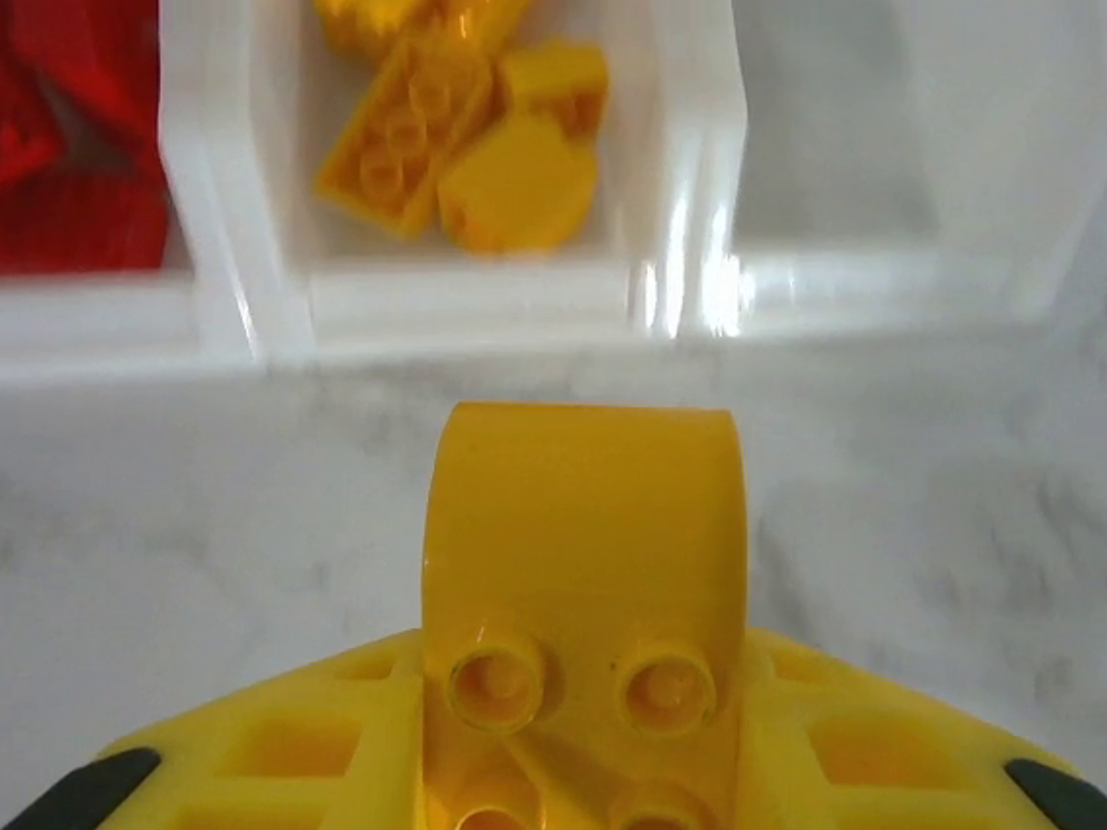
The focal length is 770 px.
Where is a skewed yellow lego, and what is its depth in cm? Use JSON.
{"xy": [560, 77], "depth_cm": 24.1}
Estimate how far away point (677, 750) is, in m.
0.076
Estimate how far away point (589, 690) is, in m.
0.077
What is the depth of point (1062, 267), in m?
0.233
